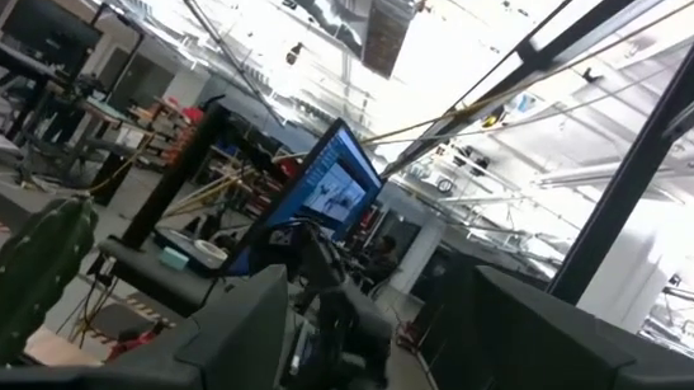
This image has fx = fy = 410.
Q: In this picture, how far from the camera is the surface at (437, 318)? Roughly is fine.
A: 5.16 meters
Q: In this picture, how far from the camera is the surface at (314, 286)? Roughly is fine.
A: 0.52 meters
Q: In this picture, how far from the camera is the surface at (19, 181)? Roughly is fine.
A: 3.32 meters
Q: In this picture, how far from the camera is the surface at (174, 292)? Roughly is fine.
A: 0.87 meters
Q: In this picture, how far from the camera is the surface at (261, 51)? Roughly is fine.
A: 4.74 meters
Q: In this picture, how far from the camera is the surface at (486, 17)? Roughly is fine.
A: 2.89 meters
